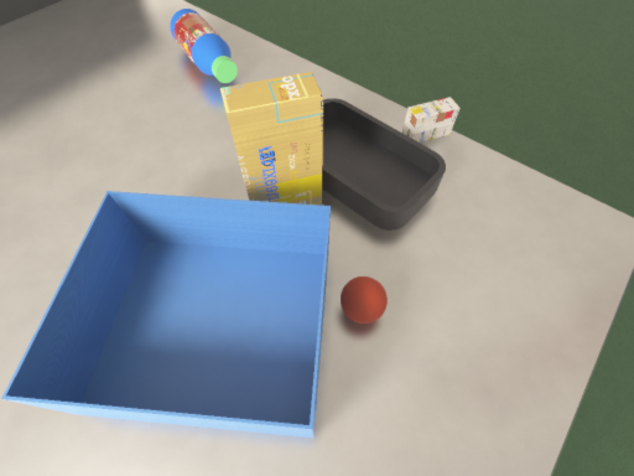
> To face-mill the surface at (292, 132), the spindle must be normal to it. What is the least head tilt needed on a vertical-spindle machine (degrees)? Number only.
90
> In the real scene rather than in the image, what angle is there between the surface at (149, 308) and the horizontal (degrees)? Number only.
0
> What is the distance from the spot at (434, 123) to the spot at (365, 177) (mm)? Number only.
105
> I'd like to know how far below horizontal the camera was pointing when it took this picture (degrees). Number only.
58
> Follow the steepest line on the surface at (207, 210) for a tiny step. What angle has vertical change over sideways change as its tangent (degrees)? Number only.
90
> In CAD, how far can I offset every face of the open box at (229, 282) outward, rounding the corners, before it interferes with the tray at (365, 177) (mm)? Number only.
57
